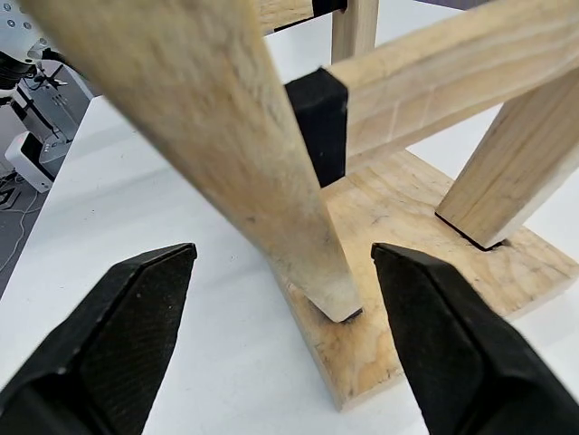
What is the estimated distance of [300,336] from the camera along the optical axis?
169mm

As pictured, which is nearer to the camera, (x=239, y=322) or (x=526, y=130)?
(x=526, y=130)

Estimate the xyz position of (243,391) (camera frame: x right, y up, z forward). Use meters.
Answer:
(-0.024, -0.089, 0.158)

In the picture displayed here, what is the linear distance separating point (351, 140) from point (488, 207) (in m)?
0.128

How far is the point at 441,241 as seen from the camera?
179 mm

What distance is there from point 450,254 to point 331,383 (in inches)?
4.19

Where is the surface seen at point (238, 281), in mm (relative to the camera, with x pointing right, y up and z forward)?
(-36, -35, 207)

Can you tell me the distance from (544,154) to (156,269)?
16.1 centimetres

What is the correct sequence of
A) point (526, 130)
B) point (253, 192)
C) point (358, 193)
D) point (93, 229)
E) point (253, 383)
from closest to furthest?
point (253, 192), point (526, 130), point (253, 383), point (358, 193), point (93, 229)

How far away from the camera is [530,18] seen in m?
0.070

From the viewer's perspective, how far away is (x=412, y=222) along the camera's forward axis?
0.193 metres

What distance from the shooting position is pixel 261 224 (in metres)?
0.070

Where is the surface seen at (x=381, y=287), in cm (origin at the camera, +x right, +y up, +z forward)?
(3.4, -1.9, 9.8)

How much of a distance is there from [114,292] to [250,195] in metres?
0.037

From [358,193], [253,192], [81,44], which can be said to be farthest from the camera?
[358,193]

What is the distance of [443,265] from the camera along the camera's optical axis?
70 mm

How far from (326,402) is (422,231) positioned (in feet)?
0.401

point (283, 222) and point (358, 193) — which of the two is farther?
point (358, 193)

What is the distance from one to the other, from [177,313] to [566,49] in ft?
0.467

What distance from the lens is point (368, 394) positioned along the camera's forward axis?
0.453 feet

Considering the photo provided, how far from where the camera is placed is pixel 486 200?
0.509 feet

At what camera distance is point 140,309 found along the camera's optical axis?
6.6 cm

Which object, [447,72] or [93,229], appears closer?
[447,72]
